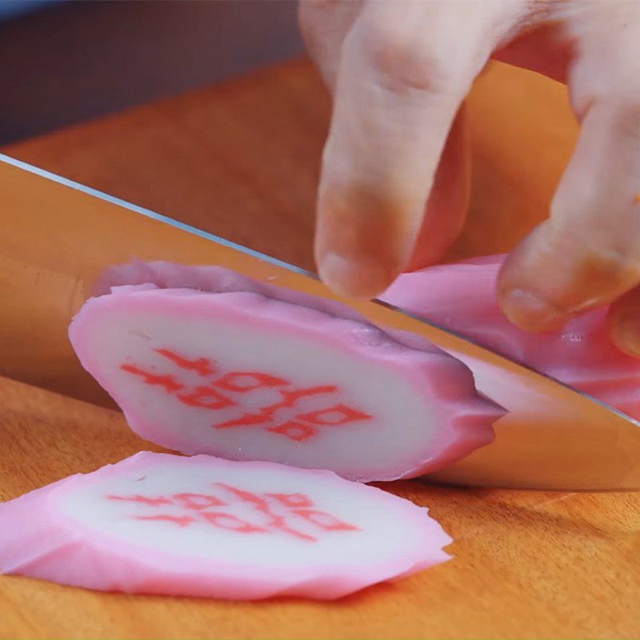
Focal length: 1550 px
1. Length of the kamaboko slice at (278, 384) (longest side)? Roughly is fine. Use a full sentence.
Measured along its longest side, the kamaboko slice at (278, 384) is about 7 cm.
